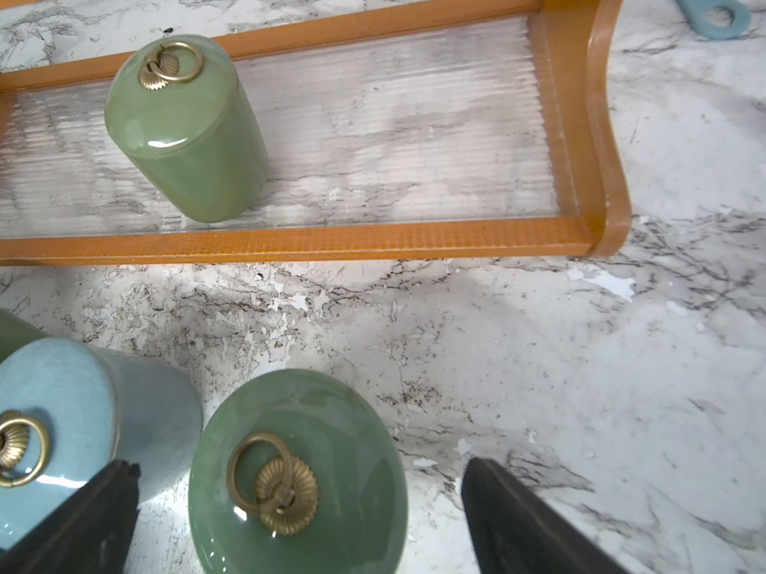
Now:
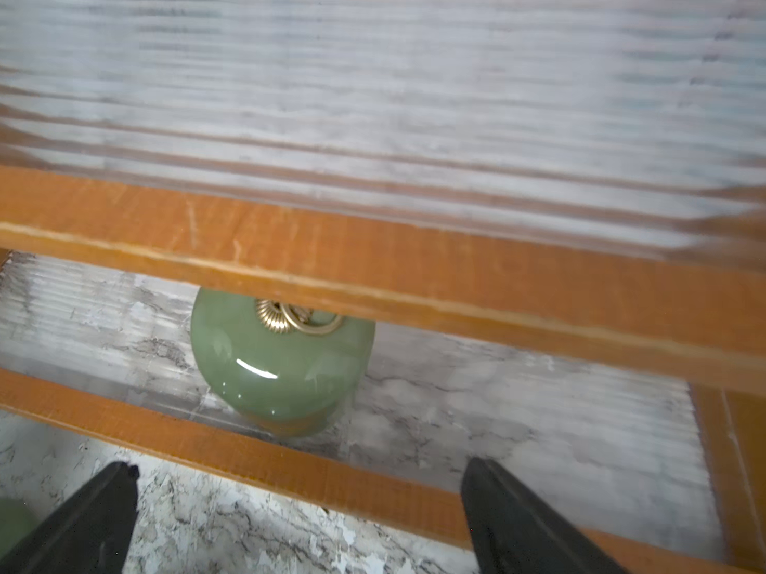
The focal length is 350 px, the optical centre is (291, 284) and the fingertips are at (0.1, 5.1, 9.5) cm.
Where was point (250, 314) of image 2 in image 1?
[138, 88]
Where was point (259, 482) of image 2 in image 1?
[199, 255]
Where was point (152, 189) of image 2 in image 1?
out of view
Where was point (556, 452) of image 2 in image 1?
[434, 193]
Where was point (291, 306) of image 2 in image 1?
[158, 65]
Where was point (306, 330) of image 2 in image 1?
[178, 78]
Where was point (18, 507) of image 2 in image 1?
[39, 331]
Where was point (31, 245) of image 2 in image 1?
out of view
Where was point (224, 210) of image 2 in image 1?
out of view
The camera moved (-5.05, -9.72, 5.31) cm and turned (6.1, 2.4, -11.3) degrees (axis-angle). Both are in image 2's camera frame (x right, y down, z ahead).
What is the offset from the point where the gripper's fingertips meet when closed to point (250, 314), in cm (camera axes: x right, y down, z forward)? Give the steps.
In image 1: (138, 88)
Lens distortion: small, but non-square pixels can throw off triangulation
Depth by eye ≈ 12.7 cm
Right of the camera = (x - centre x) × depth / focal length = (250 - 291) × 12.7 / 350 = -1.5 cm
Down from the camera = (y - centre y) × depth / focal length = (314 - 284) × 12.7 / 350 = 1.1 cm
From the fingertips = (right, down, depth) - fingertips = (-1.5, 1.1, 12.7) - (0.1, 5.1, 9.5) = (-1.6, -4.0, 3.2) cm
Between the fingers? no
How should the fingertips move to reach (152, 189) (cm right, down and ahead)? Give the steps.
In image 1: out of view, so can't triangulate
Depth by eye ≈ 8.7 cm
Right of the camera ≈ -3.5 cm
Down from the camera ≈ -2.2 cm
From the fingertips = (right, down, depth) - fingertips = (-3.5, -2.2, 8.7) - (0.1, 5.1, 9.5) = (-3.6, -7.3, -0.8) cm
Between the fingers? no
